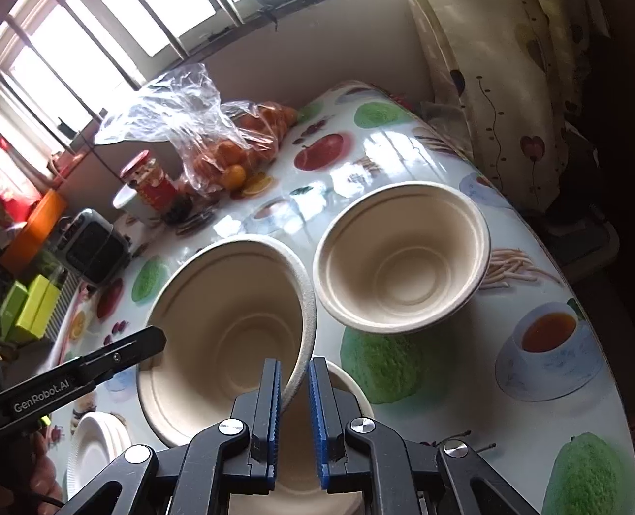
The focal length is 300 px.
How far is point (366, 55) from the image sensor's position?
1.809 feet

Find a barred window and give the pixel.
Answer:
(59, 68)

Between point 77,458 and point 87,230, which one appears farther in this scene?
point 87,230

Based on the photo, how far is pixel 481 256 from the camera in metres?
0.170

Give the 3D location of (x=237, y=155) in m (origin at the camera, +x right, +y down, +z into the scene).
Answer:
(-0.122, -0.163, 0.446)

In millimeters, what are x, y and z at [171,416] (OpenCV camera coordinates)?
(-85, 93, 146)

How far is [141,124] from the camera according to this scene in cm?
44.1

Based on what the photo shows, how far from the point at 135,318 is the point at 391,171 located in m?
0.399

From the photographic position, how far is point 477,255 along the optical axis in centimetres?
17.9

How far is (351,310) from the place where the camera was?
212mm

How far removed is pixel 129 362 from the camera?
0.142 metres

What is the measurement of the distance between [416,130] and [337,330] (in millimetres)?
281

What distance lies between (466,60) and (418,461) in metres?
0.484

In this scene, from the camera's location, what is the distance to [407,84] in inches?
23.86

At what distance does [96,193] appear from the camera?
0.685m

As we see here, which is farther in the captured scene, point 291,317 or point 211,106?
point 211,106

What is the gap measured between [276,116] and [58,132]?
0.638 m

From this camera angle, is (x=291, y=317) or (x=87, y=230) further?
(x=87, y=230)
